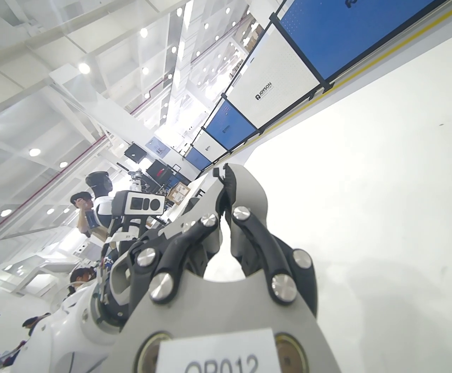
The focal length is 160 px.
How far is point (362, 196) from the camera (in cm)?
21.5
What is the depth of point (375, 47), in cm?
141.4
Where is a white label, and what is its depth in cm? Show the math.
Pixel: (250, 351)
Opposite edges: (159, 350), (276, 350)
Size in pixels = 276 - 159 = 117 px
Real size ≈ 3.2 cm
Distance from the camera = focal length * real size / size in pixels = 160 * 3.2 / 117 = 4.4 cm
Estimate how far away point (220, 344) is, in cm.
4.4
